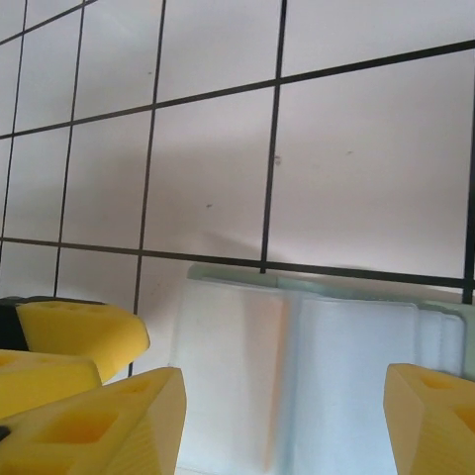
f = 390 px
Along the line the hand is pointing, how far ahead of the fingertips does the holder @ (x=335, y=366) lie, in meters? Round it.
Approx. 0.07 meters.

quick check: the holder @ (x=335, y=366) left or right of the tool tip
Right for the holder @ (x=335, y=366).

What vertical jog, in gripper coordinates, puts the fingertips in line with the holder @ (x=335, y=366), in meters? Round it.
Move the gripper 0.06 meters down.

